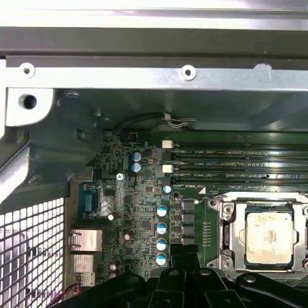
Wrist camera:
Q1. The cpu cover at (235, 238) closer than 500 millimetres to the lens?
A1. yes

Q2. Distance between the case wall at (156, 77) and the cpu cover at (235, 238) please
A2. About 17.8 centimetres, straight-line.

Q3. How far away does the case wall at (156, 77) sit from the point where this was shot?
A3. It's about 7.8 centimetres away.

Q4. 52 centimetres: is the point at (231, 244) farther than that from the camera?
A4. no

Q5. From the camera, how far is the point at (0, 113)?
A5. Depth: 8.3 centimetres.

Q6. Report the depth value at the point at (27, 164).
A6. About 9.6 centimetres from the camera.

